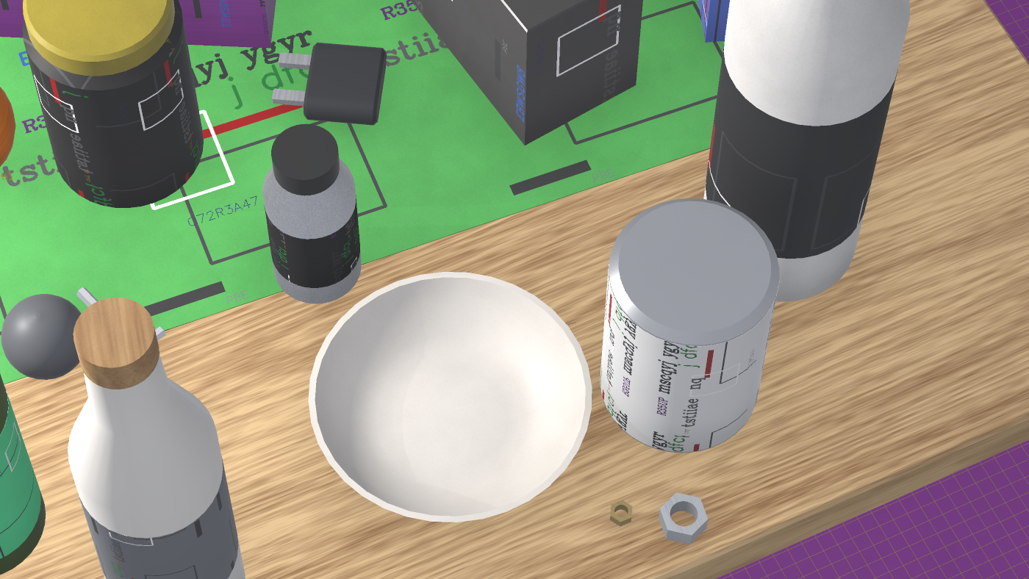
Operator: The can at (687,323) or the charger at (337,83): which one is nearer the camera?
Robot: the can
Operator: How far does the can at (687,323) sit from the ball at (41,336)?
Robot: 1.0 ft
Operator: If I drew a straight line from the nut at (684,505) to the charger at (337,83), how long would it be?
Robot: 0.9 ft
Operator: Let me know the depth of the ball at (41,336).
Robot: 3.9 ft
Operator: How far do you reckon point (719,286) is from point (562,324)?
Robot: 0.4 ft
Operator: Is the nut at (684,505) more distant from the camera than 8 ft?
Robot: no
